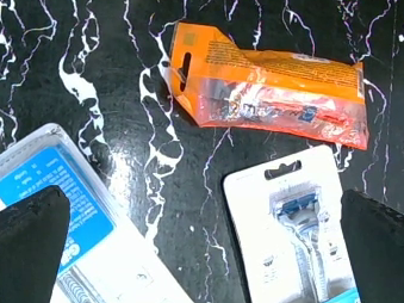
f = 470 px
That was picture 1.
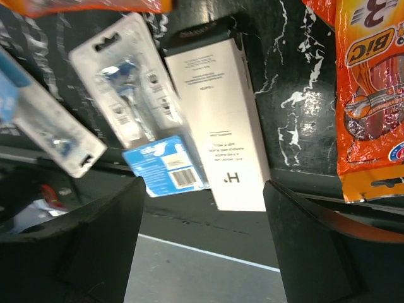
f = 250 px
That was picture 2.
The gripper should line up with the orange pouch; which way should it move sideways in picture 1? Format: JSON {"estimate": "right"}
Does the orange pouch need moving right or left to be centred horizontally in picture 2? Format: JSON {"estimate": "left"}
